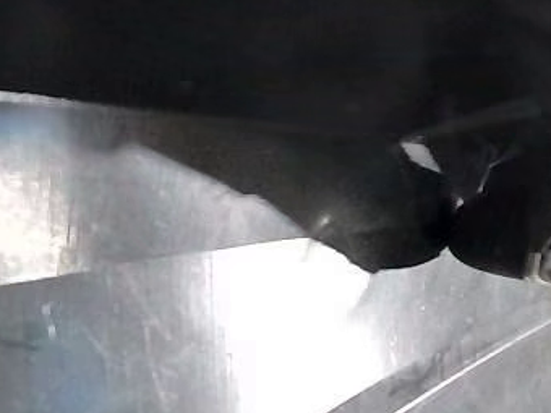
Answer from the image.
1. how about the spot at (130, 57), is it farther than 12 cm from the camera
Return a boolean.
false
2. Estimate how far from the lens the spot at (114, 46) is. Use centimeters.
~9 cm
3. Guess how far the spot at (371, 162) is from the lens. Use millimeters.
~132 mm
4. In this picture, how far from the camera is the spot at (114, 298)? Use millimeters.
~96 mm
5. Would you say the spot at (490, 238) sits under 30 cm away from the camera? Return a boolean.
true
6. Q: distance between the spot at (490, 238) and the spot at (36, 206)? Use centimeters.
~11 cm
